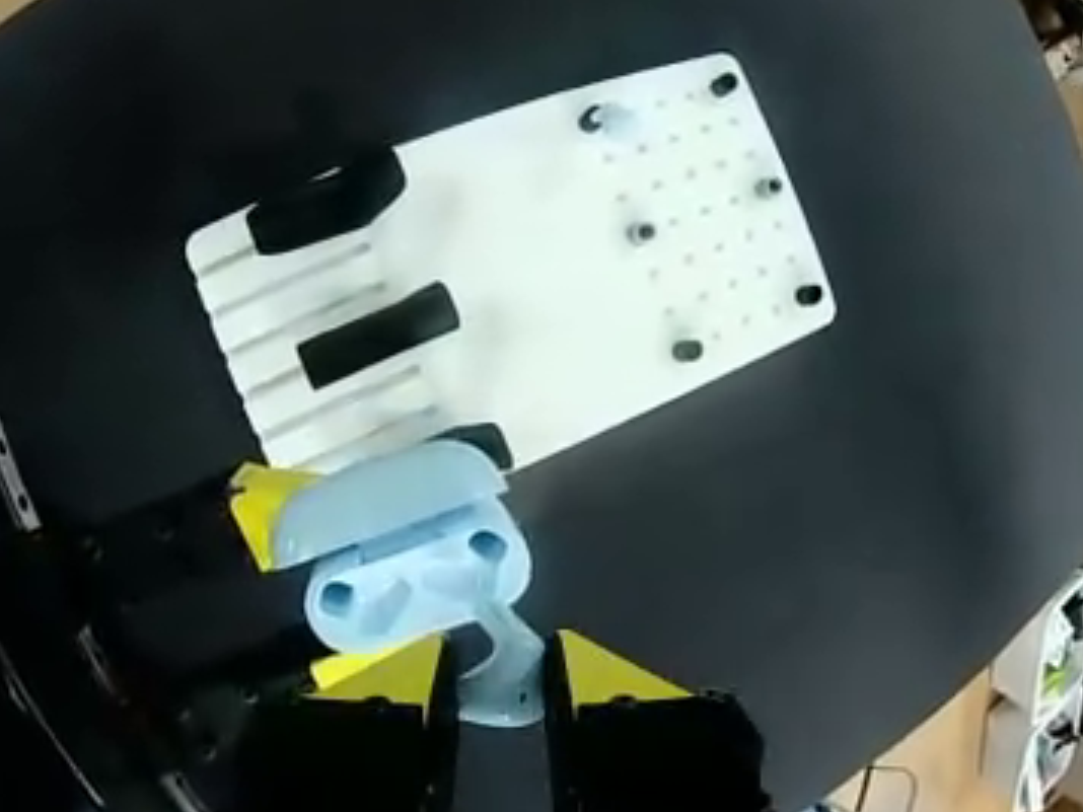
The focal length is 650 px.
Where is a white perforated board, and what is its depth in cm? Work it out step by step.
Pixel: (521, 214)
Edges: (450, 129), (578, 441)
Size in the image = √((578 − 450)² + (441 − 129)²) = 337 px
Real size ≈ 15.8 cm
Depth = focal length × real size / size in the image = 650 × 15.8 / 337 = 30.5 cm
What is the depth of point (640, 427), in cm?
31.3
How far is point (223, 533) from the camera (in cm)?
12.7
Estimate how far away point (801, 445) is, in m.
0.335
